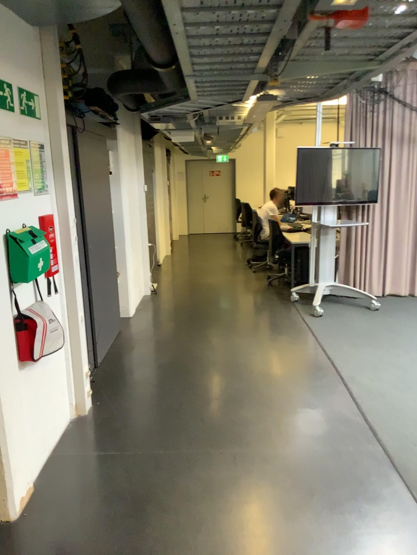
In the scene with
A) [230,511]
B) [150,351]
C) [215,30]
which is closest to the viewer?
[215,30]

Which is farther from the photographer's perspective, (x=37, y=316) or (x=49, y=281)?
(x=49, y=281)

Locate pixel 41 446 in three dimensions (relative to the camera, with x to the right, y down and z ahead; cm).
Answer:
(-94, 100, 261)

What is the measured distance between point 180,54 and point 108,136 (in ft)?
8.25

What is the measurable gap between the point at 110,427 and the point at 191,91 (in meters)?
2.18

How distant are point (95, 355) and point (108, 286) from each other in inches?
29.5

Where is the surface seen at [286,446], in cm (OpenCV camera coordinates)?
(48, 106, 277)

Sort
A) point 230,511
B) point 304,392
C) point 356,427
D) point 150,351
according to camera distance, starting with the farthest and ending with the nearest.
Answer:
point 150,351, point 304,392, point 356,427, point 230,511

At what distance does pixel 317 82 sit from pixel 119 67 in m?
1.25

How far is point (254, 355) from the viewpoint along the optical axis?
415 cm

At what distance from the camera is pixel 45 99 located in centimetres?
274

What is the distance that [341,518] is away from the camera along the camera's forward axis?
2.19 metres

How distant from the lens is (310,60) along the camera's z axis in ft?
7.18

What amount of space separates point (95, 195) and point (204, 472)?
2.49 metres

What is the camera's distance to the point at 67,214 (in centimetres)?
302

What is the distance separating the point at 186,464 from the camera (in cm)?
263

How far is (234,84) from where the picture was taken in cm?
258

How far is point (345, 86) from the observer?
290 cm

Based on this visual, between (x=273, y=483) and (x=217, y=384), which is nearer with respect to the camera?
(x=273, y=483)

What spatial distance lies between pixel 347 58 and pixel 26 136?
1675 millimetres

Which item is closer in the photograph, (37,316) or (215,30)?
(215,30)

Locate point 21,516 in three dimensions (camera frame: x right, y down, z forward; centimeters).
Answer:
(-91, 120, 225)

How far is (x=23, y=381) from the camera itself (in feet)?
7.66
